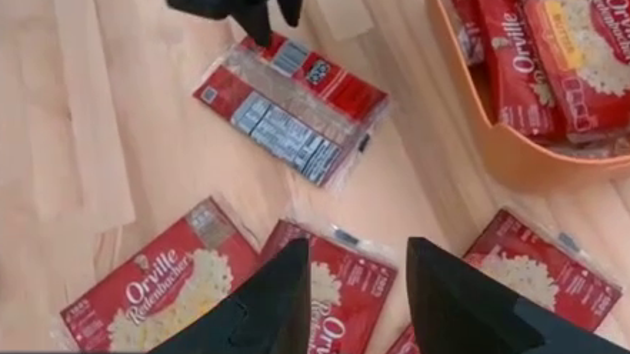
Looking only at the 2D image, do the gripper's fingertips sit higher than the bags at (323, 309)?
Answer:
Yes.
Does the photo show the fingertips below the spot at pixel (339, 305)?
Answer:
No.
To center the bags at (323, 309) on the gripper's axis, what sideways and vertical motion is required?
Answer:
You'd move 0.9 centimeters left and 16.5 centimeters down.
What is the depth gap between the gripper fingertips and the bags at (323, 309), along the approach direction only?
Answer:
It's 20.2 centimeters.
